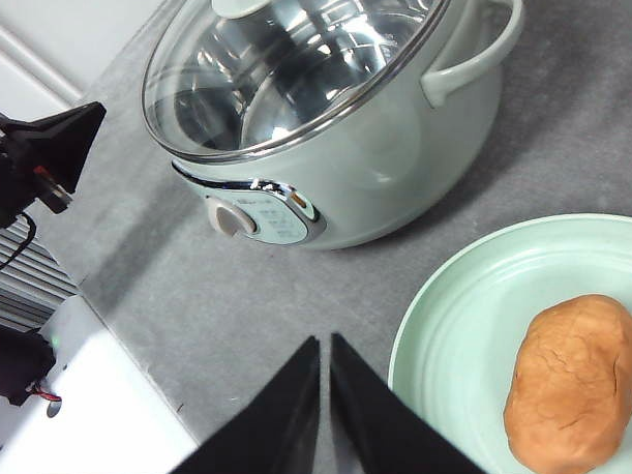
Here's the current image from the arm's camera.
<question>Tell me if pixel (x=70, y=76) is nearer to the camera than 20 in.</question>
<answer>no</answer>
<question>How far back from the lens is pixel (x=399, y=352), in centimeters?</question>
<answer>28.6 cm</answer>
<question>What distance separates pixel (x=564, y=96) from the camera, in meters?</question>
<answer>0.346 m</answer>
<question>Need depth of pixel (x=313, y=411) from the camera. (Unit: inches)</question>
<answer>3.9 in</answer>
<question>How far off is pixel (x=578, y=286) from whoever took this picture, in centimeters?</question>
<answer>27.6 cm</answer>
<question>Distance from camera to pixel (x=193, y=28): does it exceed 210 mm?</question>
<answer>yes</answer>
